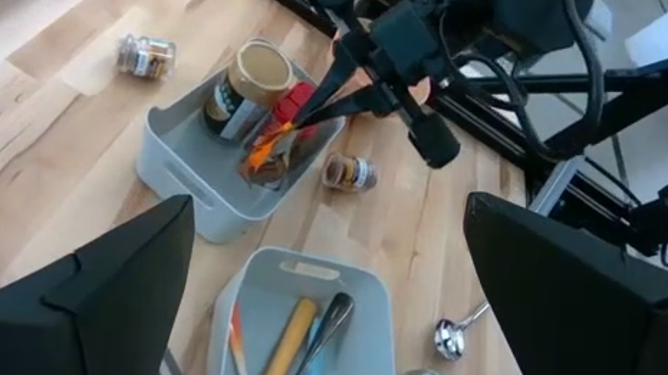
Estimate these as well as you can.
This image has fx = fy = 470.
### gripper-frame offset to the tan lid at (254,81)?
left: 4.2 cm, down: 4.8 cm, forward: 32.1 cm

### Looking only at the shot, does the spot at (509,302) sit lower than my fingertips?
yes

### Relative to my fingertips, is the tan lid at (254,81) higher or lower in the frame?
higher

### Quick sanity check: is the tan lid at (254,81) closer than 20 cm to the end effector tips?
no

